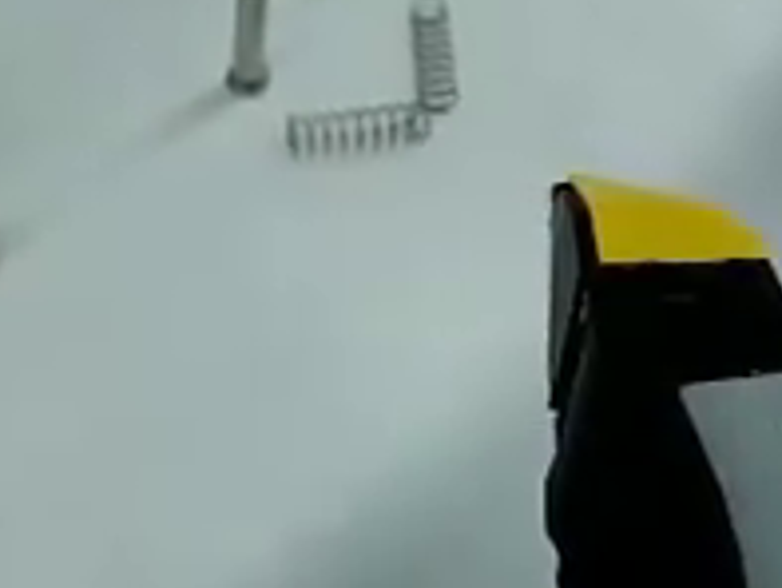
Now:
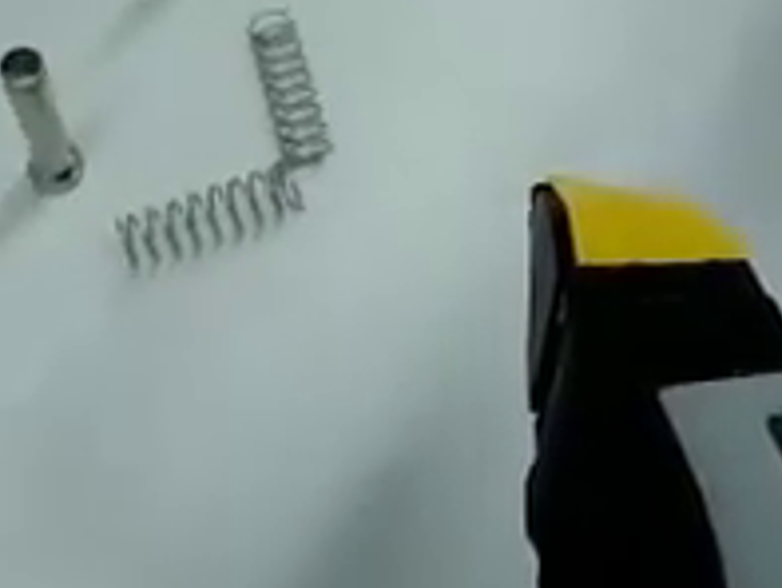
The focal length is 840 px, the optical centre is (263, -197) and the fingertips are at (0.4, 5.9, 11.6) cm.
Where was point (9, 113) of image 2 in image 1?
[232, 18]
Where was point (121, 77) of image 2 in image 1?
[304, 26]
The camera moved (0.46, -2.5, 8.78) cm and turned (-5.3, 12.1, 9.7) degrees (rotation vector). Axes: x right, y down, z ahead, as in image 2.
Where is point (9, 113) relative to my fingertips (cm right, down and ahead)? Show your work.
Same point in image 1: (232, 18)
Lens distortion: too large to triangulate
Depth ≈ 24.2 cm
Right of the camera ≈ -7.9 cm
Down from the camera ≈ 9.7 cm
Offset = (right, down, depth) - fingertips = (-7.9, 9.7, 24.2) - (0.4, 5.9, 11.6) = (-8.3, 3.8, 12.6) cm
Between the fingers? no
